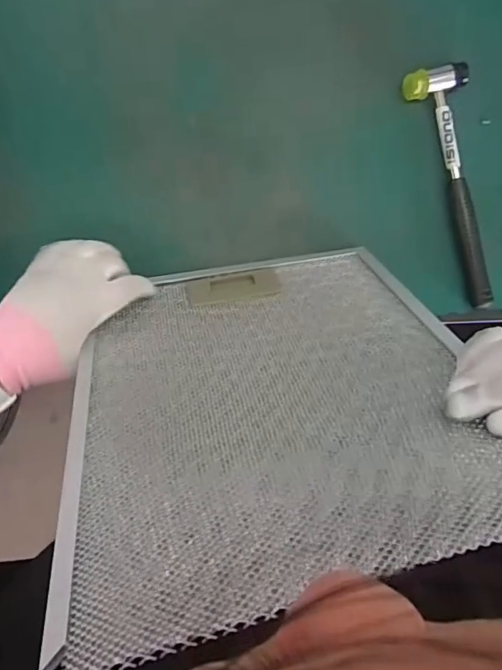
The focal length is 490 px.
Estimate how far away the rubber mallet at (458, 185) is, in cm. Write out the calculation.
Edge pixels: (447, 64), (473, 308)
Physical size ≈ 25.4 cm
Apparent size = √((473 - 447)² + (308 - 64)²) = 245 px
Distance = focal length · physical size / apparent size = 490 · 25.4 / 245 = 50.8 cm
